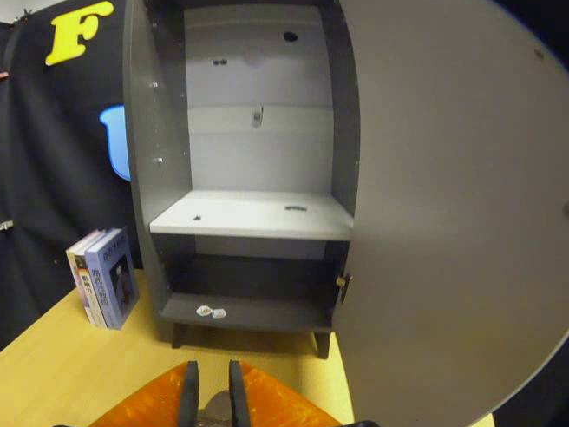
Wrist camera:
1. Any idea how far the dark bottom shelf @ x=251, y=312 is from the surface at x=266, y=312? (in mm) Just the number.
28
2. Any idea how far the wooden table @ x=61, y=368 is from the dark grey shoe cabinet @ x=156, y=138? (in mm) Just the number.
574
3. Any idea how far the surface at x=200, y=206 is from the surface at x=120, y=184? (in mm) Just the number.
413
